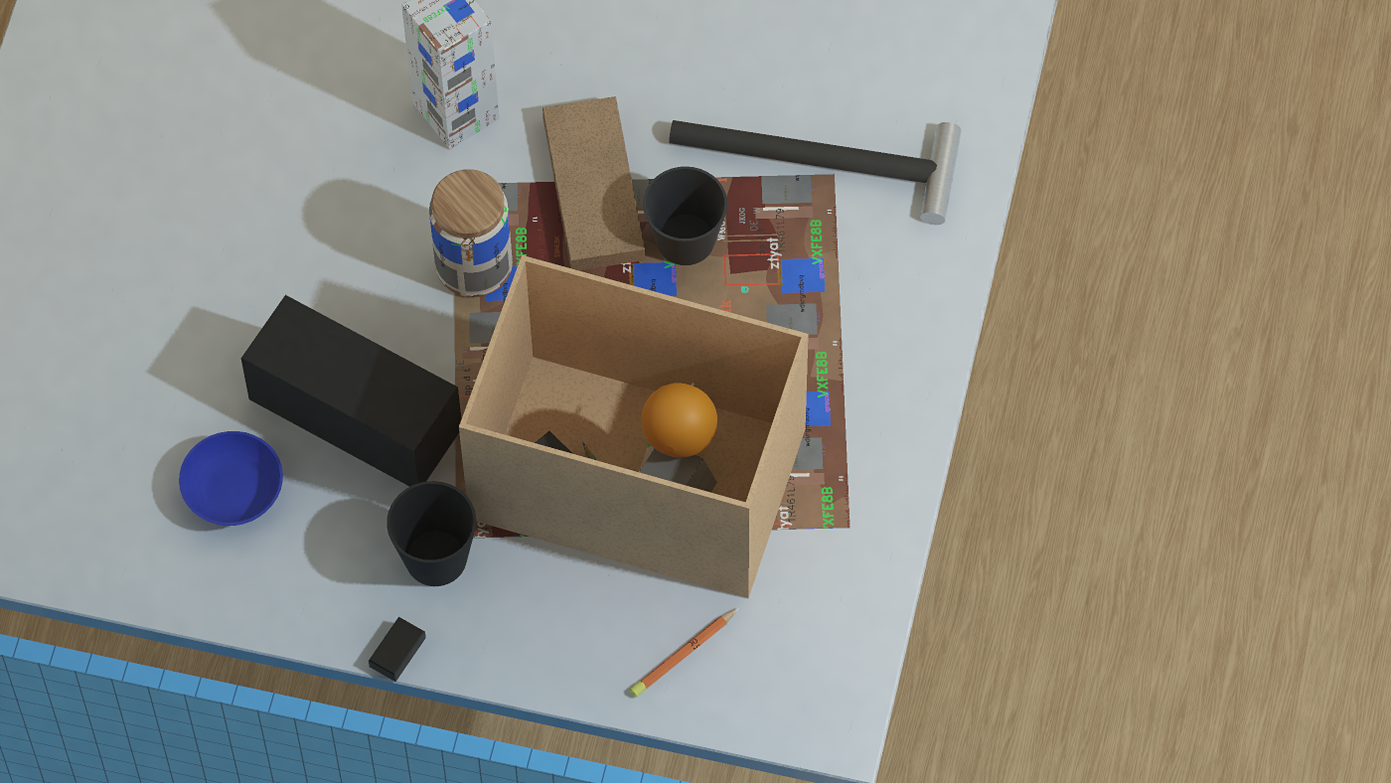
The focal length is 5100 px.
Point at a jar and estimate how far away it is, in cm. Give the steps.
Pixel: (470, 233)
Edges: (432, 237), (509, 229)
Size in pixels = sqrt((509 - 432)**2 + (237 - 229)**2) = 77 px
Actual size ~ 7.9 cm
Depth = focal length * actual size / size in pixels = 5100 * 7.9 / 77 = 523.2 cm
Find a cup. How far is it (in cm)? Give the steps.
Pixel: (685, 213)
Edges: (666, 258), (697, 168)
Size in pixels = sqrt((697 - 666)**2 + (258 - 168)**2) = 95 px
Actual size ~ 10.0 cm
Depth = focal length * actual size / size in pixels = 5100 * 10.0 / 95 = 536.8 cm
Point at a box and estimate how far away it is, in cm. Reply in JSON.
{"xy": [451, 67], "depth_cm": 527.2}
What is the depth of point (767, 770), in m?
5.131
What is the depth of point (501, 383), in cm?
516.5
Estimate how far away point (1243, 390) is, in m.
6.211
